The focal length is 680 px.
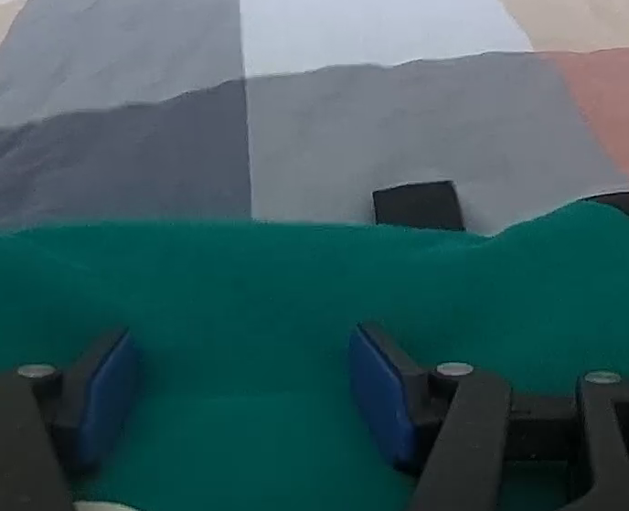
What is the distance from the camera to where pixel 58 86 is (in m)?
0.35

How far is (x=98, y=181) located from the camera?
28.7 cm

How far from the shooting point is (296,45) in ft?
1.19

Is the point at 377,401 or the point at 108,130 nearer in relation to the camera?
the point at 377,401

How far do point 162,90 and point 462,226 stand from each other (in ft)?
0.58

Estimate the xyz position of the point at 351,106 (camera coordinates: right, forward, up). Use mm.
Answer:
(18, 317, 70)

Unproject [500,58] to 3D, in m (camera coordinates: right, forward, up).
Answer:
(0.102, 0.345, 0.104)

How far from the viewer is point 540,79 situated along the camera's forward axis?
0.33m

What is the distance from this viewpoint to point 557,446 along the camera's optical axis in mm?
96

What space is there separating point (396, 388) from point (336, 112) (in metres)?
0.23

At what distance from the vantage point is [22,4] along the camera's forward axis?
0.45 meters

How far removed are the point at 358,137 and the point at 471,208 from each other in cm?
6.6

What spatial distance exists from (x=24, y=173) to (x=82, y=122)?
44 millimetres

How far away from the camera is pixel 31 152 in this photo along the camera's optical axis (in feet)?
1.01

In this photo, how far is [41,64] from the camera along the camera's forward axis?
1.215ft

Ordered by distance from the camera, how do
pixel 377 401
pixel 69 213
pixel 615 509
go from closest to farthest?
pixel 615 509 → pixel 377 401 → pixel 69 213

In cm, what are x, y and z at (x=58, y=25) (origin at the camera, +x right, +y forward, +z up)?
(-16.9, 40.8, 15.1)

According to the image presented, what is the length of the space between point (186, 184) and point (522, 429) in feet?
0.69

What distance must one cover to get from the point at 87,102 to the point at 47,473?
298 millimetres

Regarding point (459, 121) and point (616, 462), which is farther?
point (459, 121)

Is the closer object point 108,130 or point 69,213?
point 69,213

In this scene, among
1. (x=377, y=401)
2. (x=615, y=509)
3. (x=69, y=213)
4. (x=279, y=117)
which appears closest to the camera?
(x=615, y=509)

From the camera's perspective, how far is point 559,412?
96 millimetres
